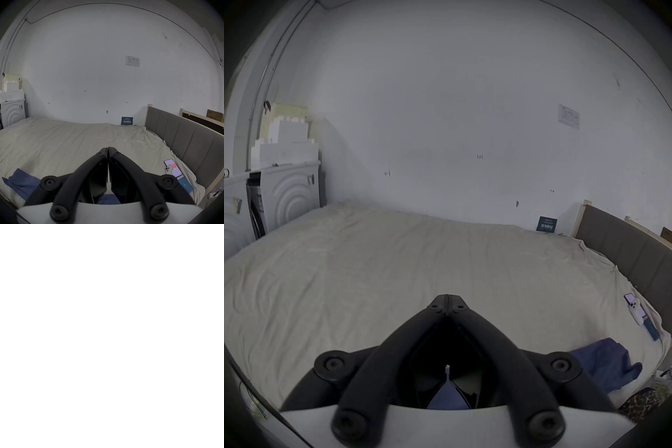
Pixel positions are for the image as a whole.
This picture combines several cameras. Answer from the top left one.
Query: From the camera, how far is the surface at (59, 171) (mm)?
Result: The depth is 328 millimetres.
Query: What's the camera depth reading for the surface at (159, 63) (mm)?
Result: Its depth is about 1091 millimetres.
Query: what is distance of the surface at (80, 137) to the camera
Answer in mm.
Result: Somewhere near 741 millimetres.
